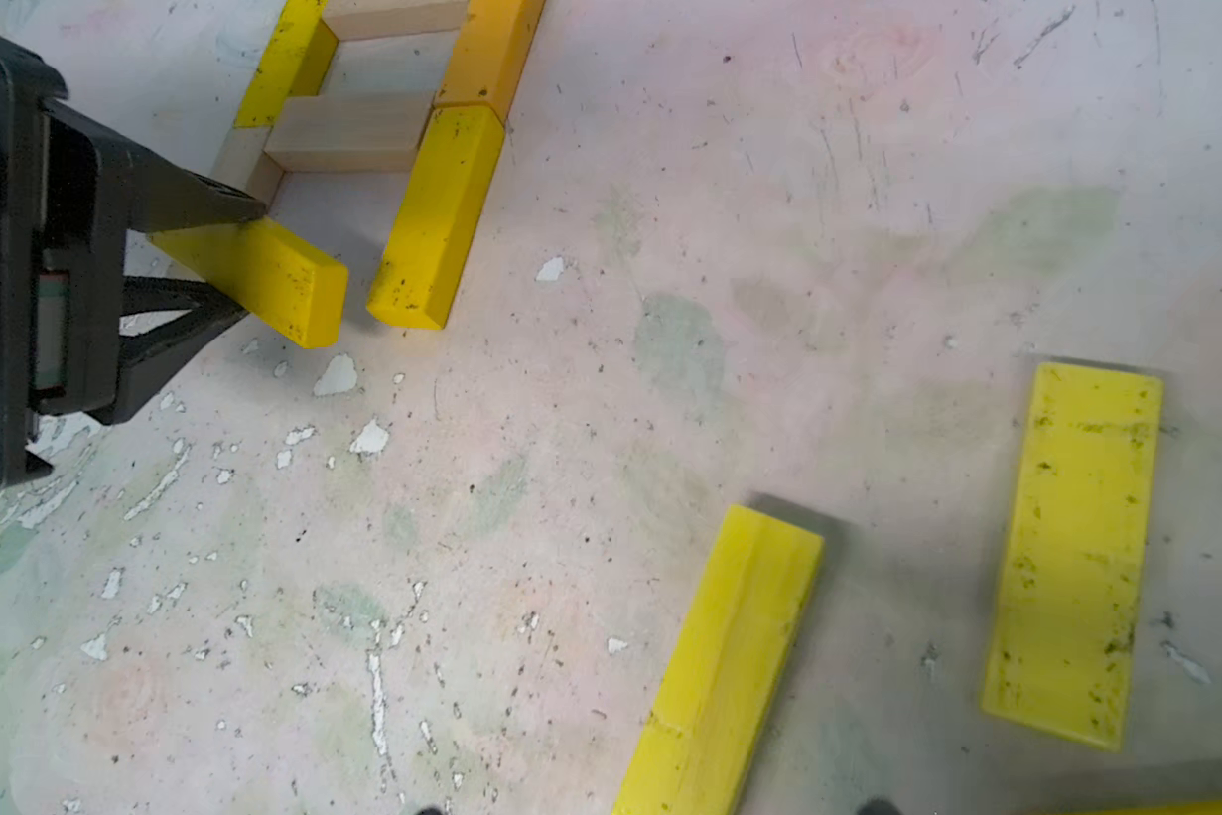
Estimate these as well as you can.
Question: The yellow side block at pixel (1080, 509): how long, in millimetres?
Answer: 90 millimetres

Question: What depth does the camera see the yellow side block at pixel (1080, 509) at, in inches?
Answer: 6.9 inches

